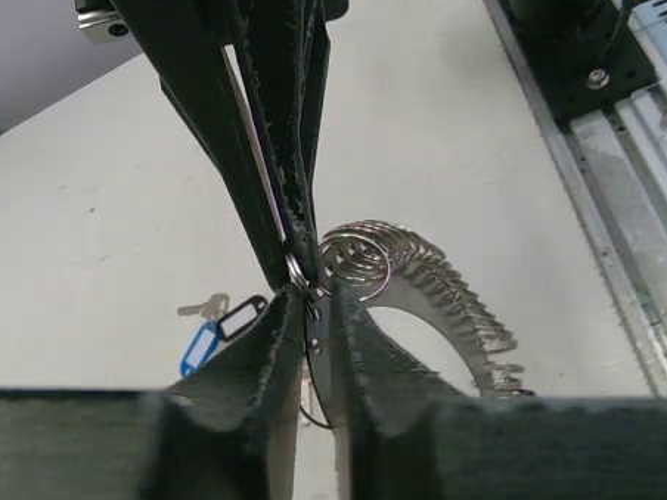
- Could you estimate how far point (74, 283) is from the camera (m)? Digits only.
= 0.571
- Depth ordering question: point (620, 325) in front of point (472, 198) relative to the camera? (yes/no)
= Yes.
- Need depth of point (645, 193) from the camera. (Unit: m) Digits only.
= 0.357
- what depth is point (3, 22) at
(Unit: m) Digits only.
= 0.711
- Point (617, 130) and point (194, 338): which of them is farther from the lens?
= point (194, 338)
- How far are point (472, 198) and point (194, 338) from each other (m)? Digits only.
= 0.243
